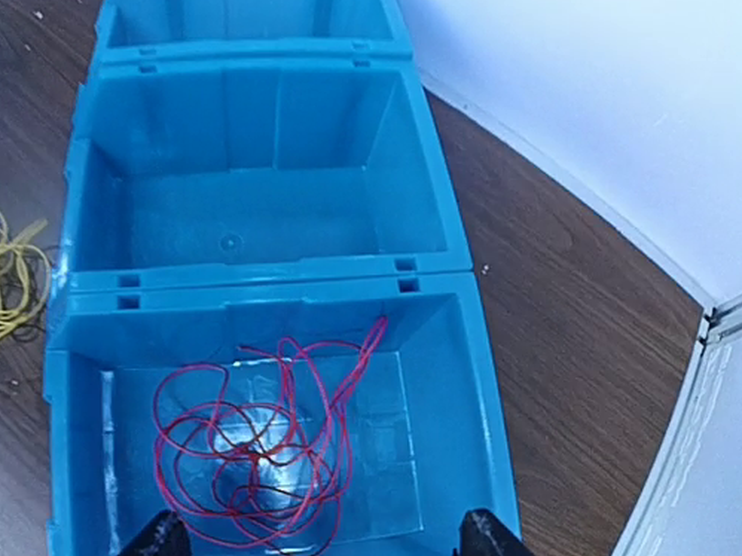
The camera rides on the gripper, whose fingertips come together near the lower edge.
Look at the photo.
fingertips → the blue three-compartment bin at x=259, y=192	31.6 centimetres.
